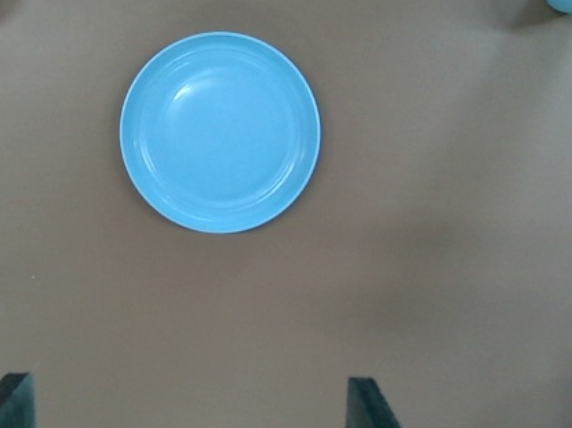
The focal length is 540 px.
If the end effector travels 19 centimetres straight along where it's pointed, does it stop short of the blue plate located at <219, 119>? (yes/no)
Yes.

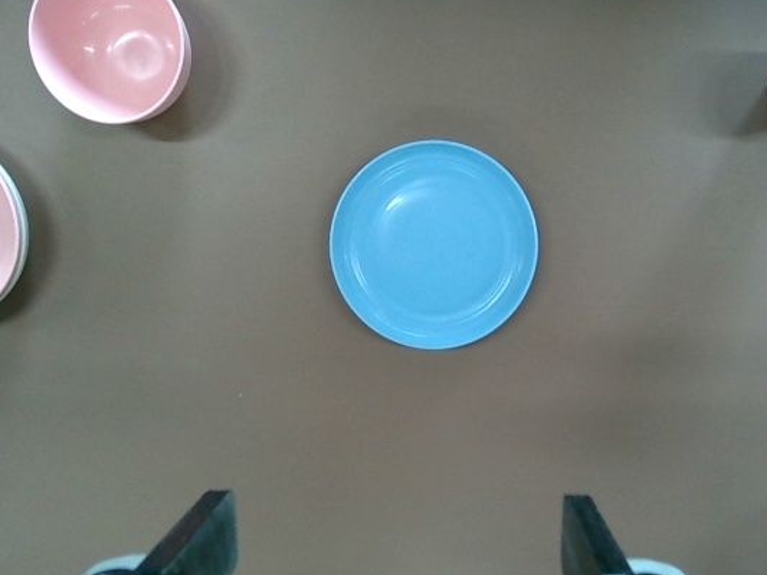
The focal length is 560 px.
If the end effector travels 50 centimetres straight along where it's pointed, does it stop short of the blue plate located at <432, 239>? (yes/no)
No.

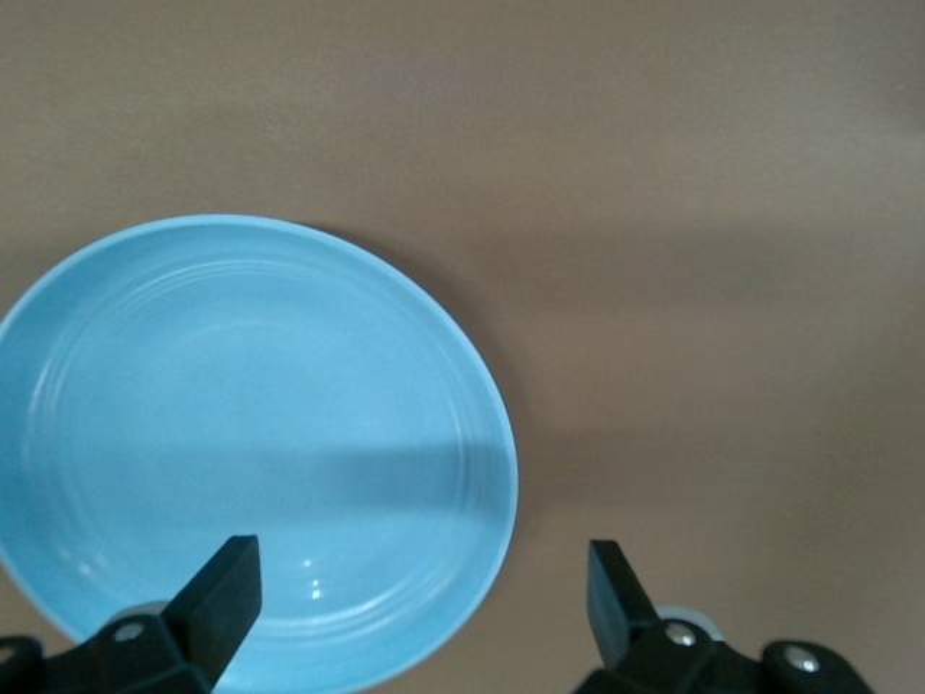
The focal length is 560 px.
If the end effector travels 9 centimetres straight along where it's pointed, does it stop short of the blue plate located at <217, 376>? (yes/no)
No.

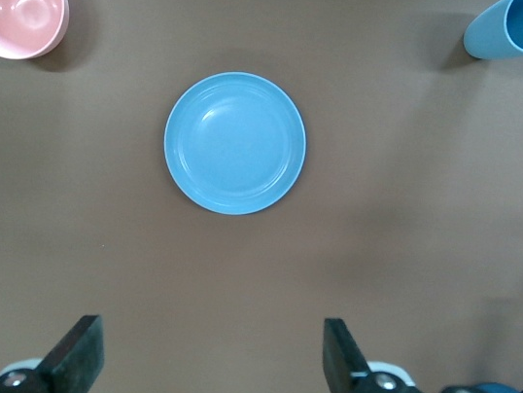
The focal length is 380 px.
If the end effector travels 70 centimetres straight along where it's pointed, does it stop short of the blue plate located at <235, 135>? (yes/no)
No.

